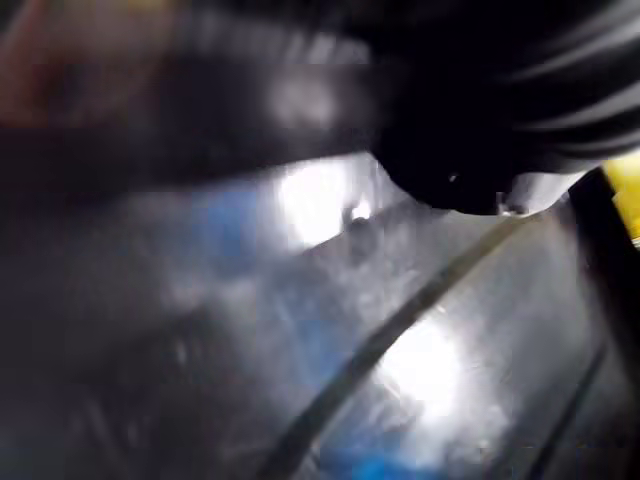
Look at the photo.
3D distance between the spot at (x=238, y=439) and the spot at (x=187, y=379) (inches) = 1.0
the spot at (x=57, y=149) depth from viewpoint (inches) = 3.6
Euclidean the spot at (x=57, y=149)–the spot at (x=199, y=400) (inches) = 3.4
